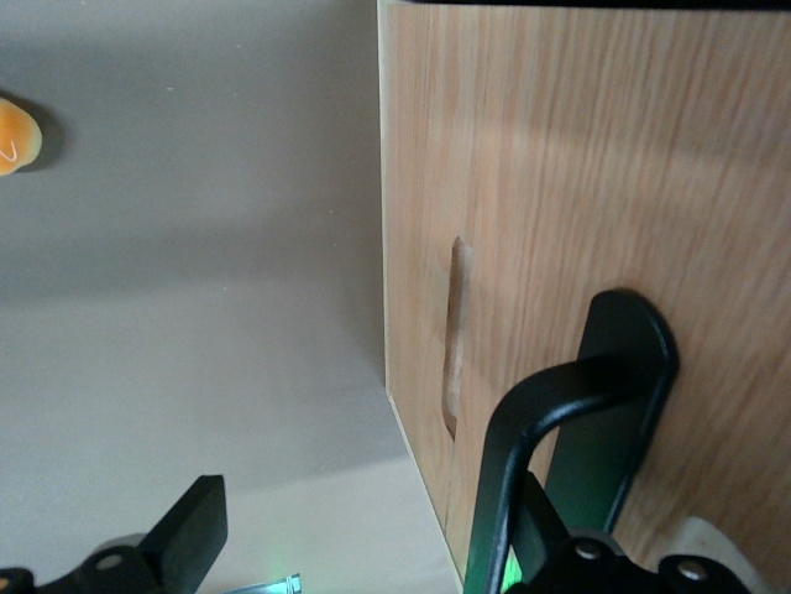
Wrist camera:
Find the distance between the top drawer seen at [693, 210] and the camera. (Unit: cm) Just the number. 9.7
Up or down from the gripper's aim in the wrist cam: how far to the top drawer seen at [693, 210] in cm? up by 8.1
Estimate how far the top drawer seen at [693, 210] sits to the left or right of the gripper tips. (Unit: cm) right by 7.2
